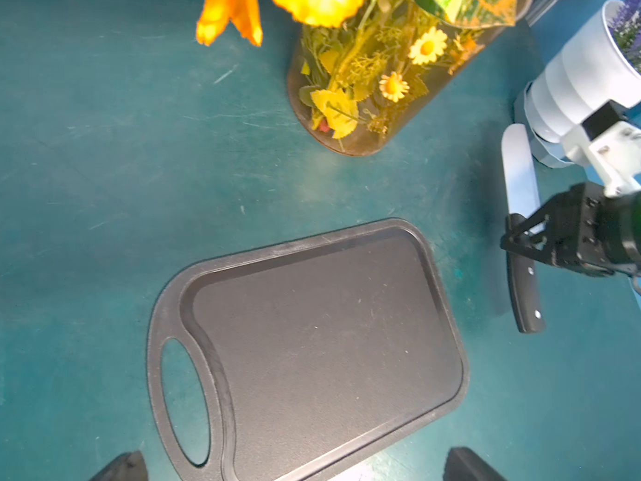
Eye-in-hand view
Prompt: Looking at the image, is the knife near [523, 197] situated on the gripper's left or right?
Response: right

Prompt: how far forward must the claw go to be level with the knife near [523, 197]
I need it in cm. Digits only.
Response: 31.4

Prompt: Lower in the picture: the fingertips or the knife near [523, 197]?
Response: the fingertips

